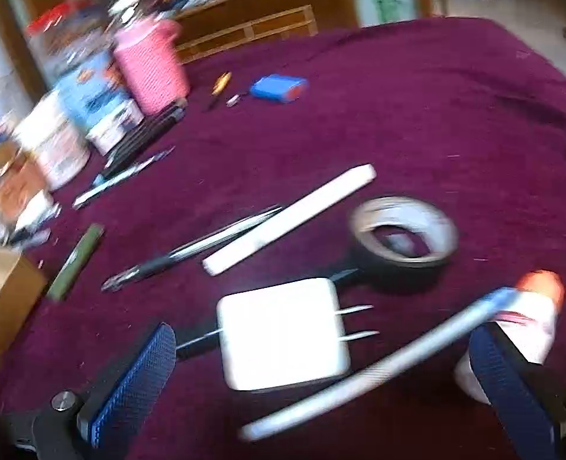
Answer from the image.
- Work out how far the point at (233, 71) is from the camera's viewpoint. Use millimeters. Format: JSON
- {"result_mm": 545}
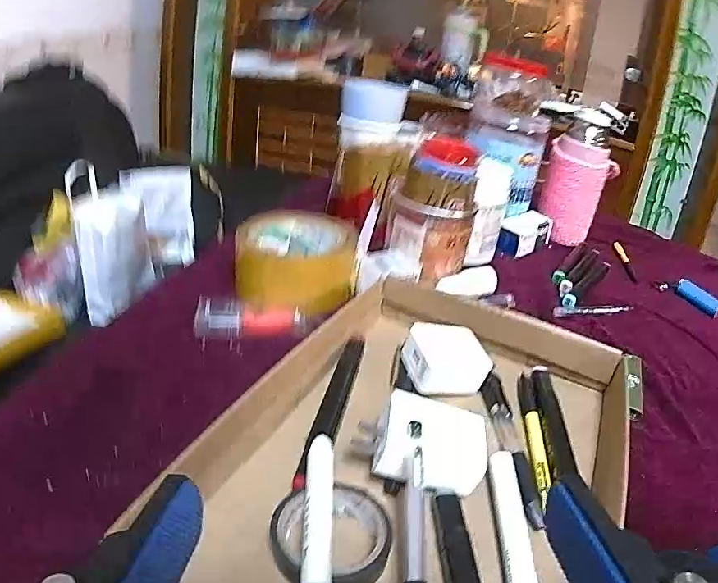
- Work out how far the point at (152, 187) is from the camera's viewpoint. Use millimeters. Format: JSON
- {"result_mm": 1088}
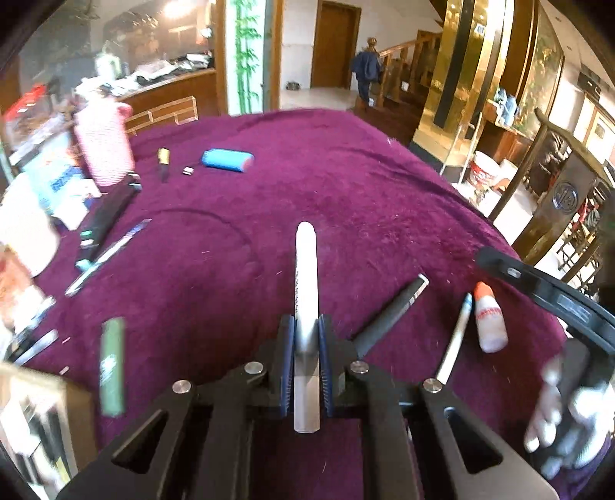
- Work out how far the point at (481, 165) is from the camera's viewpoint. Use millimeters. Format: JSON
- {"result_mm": 1617}
